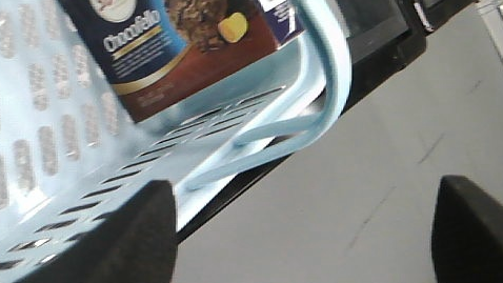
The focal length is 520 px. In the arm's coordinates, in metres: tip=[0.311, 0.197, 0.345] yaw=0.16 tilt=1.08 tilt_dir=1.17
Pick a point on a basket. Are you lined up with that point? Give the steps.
Basket: pixel (337, 64)
Going straight down, the gripper lands: left of the image
Error right in the image ~ 0.044 m
Error up in the image ~ 0.066 m
Image right, in the arm's axes = (cos(yaw), sin(yaw)) = (cos(0.16), sin(0.16)) = (0.987, 0.159)
Image up, in the arm's axes = (-sin(yaw), cos(yaw)) = (-0.159, 0.987)
Move = error right * image right + error up * image up = 0.044 * (0.987, 0.159) + 0.066 * (-0.159, 0.987) = (0.033, 0.072) m
New position = tip + move = (0.311, 0.197) + (0.033, 0.072) = (0.344, 0.269) m
Distance to move = sqrt(0.033**2 + 0.072**2) = 0.079 m
Lined up (within 0.02 m)? 0.079 >= 0.02, so no
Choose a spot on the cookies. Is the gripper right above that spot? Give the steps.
Cookies: pixel (174, 11)
Going straight down, the gripper lands: left of the image
Error right in the image ~ 0.060 m
Error up in the image ~ 0.171 m
Image right, in the arm's axes = (cos(yaw), sin(yaw)) = (cos(0.16), sin(0.16)) = (0.987, 0.159)
Image up, in the arm's axes = (-sin(yaw), cos(yaw)) = (-0.159, 0.987)
Move = error right * image right + error up * image up = 0.060 * (0.987, 0.159) + 0.171 * (-0.159, 0.987) = (0.032, 0.178) m
New position = tip + move = (0.311, 0.197) + (0.032, 0.178) = (0.343, 0.375) m
Distance to move = sqrt(0.032**2 + 0.178**2) = 0.181 m
Lined up (within 0.02 m)? 0.181 >= 0.02, so no
